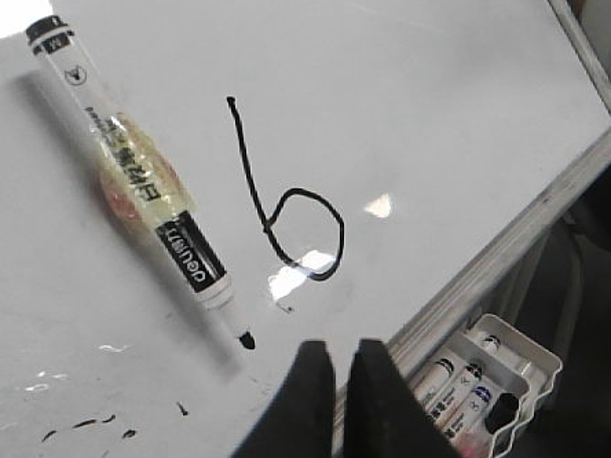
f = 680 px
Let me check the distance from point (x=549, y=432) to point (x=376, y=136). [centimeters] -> 110.8 centimeters.
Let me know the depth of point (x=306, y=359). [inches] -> 4.1 inches.
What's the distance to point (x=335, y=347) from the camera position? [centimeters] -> 30.4 centimeters.
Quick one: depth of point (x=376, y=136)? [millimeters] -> 350 millimeters.
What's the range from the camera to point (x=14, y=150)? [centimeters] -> 24.6 centimeters.
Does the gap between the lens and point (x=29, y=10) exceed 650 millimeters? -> Nope.
